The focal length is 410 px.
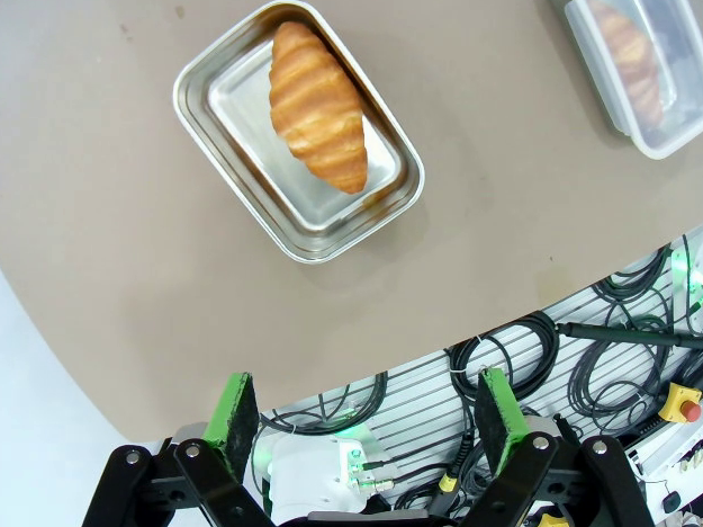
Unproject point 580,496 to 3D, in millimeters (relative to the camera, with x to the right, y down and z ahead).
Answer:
(60, 60, 82)

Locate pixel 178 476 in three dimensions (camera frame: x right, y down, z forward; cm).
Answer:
(-4.3, 5.3, 8.6)

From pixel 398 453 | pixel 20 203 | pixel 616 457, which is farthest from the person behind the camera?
pixel 398 453

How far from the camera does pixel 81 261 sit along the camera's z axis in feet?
1.232

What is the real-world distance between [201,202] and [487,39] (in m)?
0.291

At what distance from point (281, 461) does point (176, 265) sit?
0.410m

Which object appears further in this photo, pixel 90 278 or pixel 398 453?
pixel 398 453

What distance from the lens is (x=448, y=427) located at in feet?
2.120

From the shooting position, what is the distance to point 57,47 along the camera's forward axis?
28.4cm

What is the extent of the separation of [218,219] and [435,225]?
199 mm

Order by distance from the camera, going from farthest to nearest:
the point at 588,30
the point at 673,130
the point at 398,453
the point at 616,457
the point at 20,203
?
1. the point at 398,453
2. the point at 20,203
3. the point at 673,130
4. the point at 588,30
5. the point at 616,457

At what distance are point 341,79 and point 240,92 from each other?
3.67 inches

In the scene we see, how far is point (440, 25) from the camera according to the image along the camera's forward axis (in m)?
0.294

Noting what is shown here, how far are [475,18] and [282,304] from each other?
320mm

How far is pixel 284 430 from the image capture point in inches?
24.80

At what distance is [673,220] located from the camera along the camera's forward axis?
0.363 metres

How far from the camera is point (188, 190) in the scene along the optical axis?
349 millimetres

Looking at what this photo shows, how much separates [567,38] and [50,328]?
2.145 feet

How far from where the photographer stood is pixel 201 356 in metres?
0.423

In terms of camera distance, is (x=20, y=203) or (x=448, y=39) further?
(x=20, y=203)

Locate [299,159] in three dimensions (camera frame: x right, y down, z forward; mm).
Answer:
(-41, -82, 314)

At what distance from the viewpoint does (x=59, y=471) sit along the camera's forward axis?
1.664ft

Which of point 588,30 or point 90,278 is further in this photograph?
point 90,278
